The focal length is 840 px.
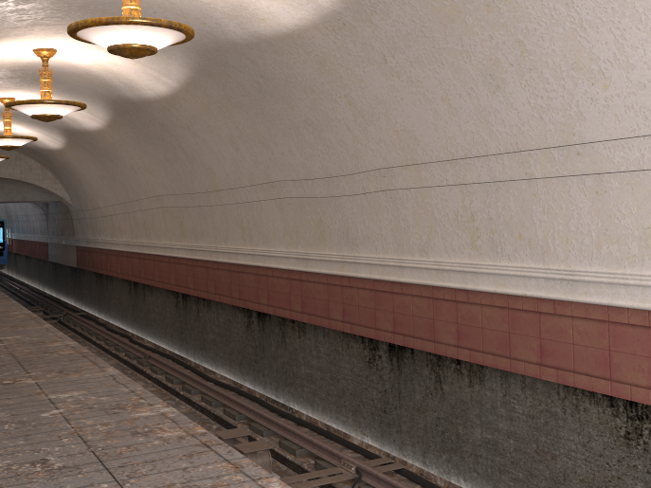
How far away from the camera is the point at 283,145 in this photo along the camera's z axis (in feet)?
34.7

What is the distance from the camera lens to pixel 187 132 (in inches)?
518

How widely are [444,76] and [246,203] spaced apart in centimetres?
609

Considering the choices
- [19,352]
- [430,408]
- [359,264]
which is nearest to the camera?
[430,408]

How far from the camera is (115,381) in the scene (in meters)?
9.25

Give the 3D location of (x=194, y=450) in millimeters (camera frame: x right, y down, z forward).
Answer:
(-963, 1527, 6395)

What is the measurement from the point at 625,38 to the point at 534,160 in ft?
5.05

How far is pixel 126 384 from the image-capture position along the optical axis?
29.7 feet

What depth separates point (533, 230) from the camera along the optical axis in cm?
684

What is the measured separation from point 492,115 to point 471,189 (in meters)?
0.90

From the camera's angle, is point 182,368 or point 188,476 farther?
point 182,368

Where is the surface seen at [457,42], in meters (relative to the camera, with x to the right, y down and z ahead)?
(1.04, -1.60, 6.54)

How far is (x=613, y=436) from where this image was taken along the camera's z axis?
633 cm

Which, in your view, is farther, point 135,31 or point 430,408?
point 430,408

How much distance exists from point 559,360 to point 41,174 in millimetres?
21215

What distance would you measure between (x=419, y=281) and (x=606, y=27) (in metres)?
3.77

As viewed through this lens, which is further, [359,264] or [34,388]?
[359,264]

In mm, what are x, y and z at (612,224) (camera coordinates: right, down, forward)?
(2097, -143, 6019)

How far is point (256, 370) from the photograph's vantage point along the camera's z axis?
13137 millimetres

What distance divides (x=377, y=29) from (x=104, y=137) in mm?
11032

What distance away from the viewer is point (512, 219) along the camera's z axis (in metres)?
7.05

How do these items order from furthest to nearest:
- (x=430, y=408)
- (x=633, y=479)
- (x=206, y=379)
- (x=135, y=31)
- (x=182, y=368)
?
(x=182, y=368), (x=206, y=379), (x=430, y=408), (x=135, y=31), (x=633, y=479)

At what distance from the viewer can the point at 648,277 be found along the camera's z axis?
577 cm
